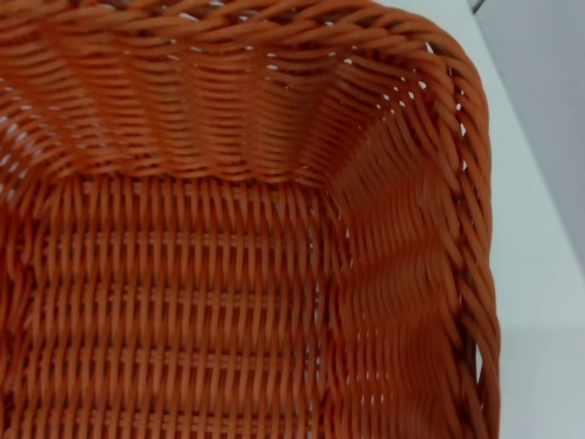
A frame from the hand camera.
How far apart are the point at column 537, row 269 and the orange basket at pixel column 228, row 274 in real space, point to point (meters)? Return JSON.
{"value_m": 0.155}

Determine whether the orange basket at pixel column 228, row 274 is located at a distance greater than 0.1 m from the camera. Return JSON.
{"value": true}

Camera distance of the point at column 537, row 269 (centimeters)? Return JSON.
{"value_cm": 28.1}

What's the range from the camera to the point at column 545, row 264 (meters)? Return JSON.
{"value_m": 0.282}

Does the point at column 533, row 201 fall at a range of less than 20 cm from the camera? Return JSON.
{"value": false}

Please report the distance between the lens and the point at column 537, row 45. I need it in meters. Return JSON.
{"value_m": 0.273}

